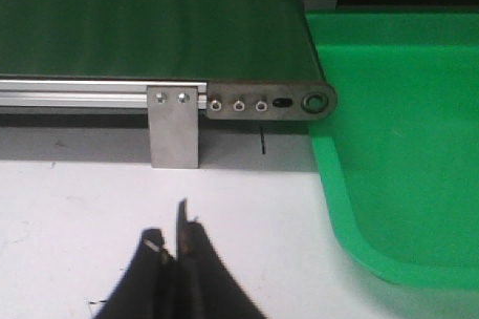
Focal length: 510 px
[request] How far is the bright green tray at x=409, y=149 beyond where the jaws currently end, along the gripper axis? Roughly is fine.
[reply] For the fingertips to be even with the bright green tray at x=409, y=149, the arm must advance 252 millimeters.
[request] The bright green tray at x=409, y=149 on the left side of the tool? (Y/N)
[reply] N
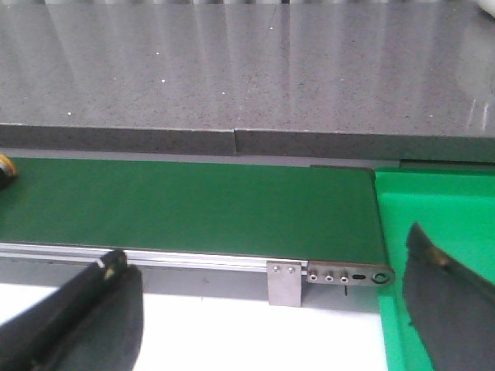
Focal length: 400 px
[request] How far is the green conveyor belt at x=290, y=212 beyond where the jaws currently end, along the gripper axis? Roughly is fine.
[reply] For the fingertips to be even with the green conveyor belt at x=290, y=212, the arm must advance 299 millimeters.
[request] The green conveyor belt at x=290, y=212 on the left side of the tool? (Y/N)
[reply] N
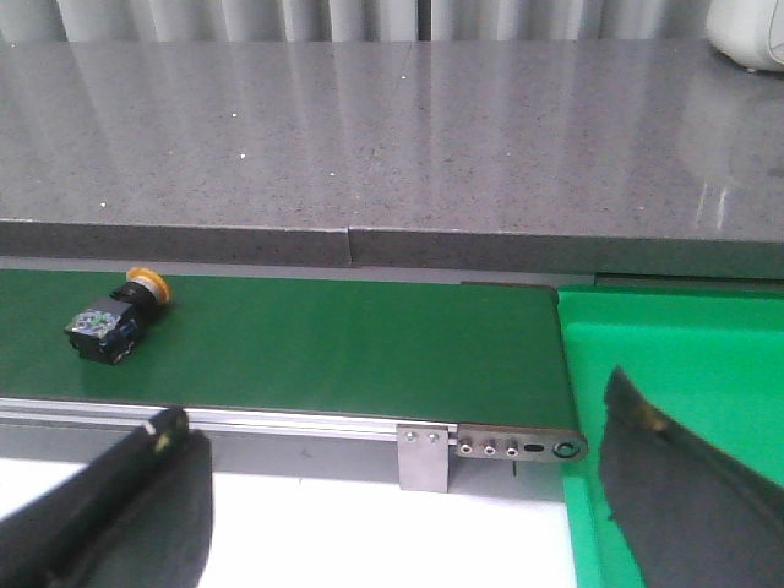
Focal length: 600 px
[request] How far is the green conveyor belt at x=429, y=352 beyond where the jaws currently end, along the gripper axis? Roughly is fine.
[reply] For the fingertips to be even with the green conveyor belt at x=429, y=352, the arm must advance 297 millimeters.
[request] The green conveyor belt at x=429, y=352 on the left side of the tool? (Y/N)
[reply] N
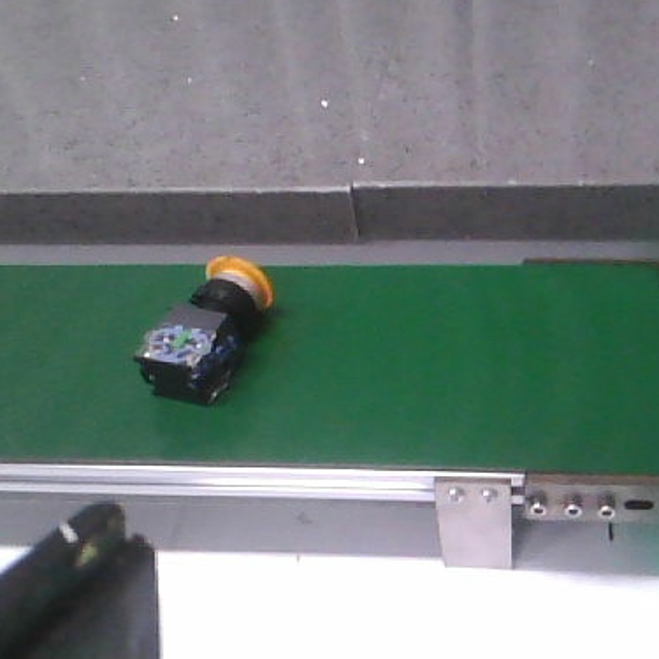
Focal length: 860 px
[request] How far is the green conveyor belt at x=524, y=366 beyond where the jaws currently end, along the gripper axis? Roughly is fine.
[reply] For the fingertips to be even with the green conveyor belt at x=524, y=366, the arm must advance 292 millimeters.
[request] The green conveyor belt at x=524, y=366 on the left side of the tool? (Y/N)
[reply] N
